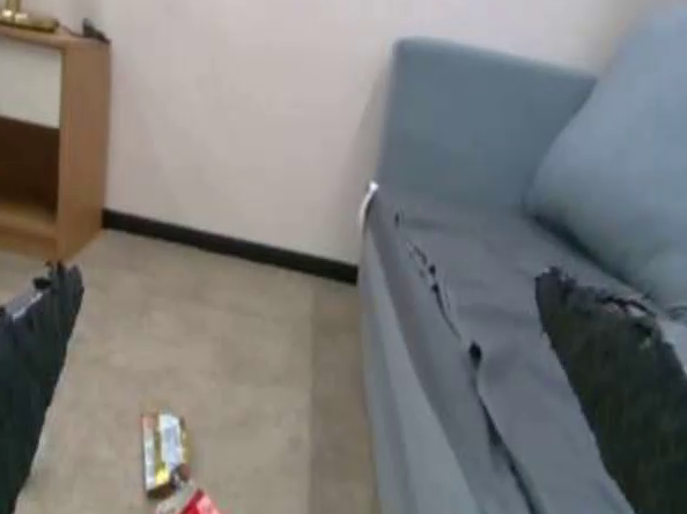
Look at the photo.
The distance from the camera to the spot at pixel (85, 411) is 3 ft.
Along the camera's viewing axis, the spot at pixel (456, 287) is 3 ft out.
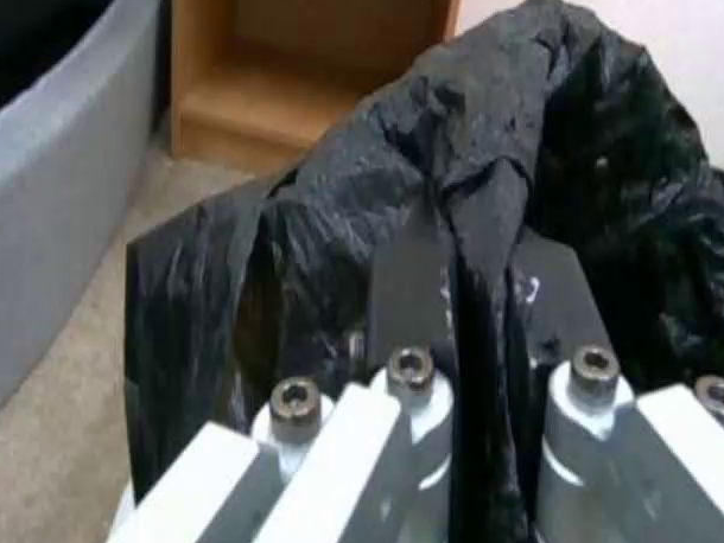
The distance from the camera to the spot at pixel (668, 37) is 4 ft.
